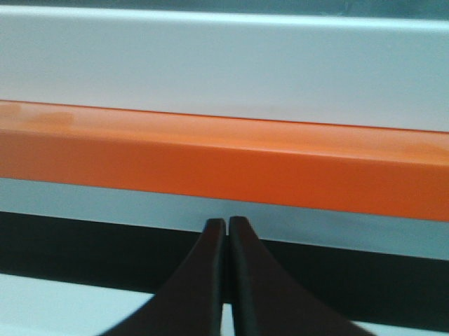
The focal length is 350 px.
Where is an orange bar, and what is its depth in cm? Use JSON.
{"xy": [345, 168], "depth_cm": 11.7}
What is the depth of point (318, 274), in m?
0.188
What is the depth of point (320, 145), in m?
0.119
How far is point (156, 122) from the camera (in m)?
0.132
